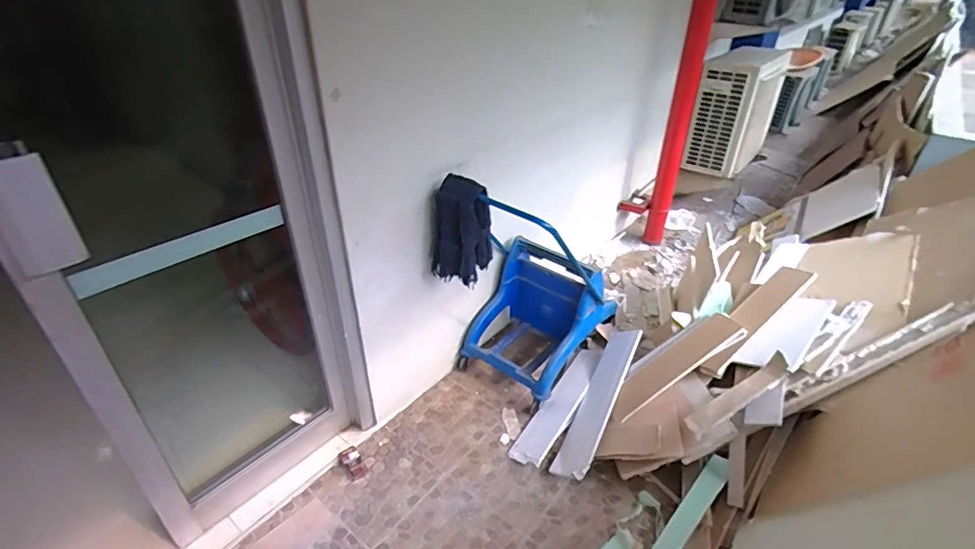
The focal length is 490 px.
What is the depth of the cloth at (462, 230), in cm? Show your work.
Opposite edges: (468, 178), (463, 284)
True size ≈ 34.3 cm
Size in the image = √((468 − 463)² + (284 − 178)²) = 106 px
Depth = focal length × true size / size in the image = 490 × 34.3 / 106 = 158.6 cm
